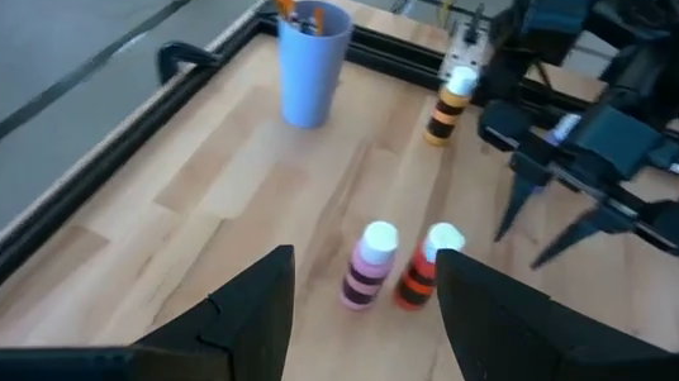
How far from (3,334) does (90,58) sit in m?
1.857

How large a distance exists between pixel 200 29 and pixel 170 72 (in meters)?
1.737

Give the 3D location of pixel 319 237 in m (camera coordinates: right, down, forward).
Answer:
(-0.020, 0.047, 0.411)

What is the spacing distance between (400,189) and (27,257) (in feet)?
1.204

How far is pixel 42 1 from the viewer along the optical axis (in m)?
2.007

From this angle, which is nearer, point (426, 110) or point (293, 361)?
point (293, 361)

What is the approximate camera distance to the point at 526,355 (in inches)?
2.64

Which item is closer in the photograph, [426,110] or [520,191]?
[520,191]

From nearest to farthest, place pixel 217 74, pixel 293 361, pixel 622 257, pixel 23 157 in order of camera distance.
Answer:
pixel 293 361 → pixel 622 257 → pixel 217 74 → pixel 23 157

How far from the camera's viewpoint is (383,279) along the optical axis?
1.073ft

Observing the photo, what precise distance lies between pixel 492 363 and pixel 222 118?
1.531 ft

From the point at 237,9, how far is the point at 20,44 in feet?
3.389

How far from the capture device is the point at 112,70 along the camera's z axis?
1773 mm

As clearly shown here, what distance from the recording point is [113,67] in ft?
5.863

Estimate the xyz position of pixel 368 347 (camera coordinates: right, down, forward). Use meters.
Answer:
(0.024, 0.134, 0.349)

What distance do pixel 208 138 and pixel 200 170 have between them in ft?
0.158

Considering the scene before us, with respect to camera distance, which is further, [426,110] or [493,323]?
[426,110]

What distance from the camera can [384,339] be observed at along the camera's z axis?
35.6 cm

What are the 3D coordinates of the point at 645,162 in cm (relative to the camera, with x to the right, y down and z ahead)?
(21.1, -1.9, 28.7)

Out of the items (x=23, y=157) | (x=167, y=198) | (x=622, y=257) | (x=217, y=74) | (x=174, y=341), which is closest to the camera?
(x=174, y=341)

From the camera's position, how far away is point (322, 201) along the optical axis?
439 millimetres

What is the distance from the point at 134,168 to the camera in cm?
42.7

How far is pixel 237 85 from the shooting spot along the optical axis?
0.536 metres
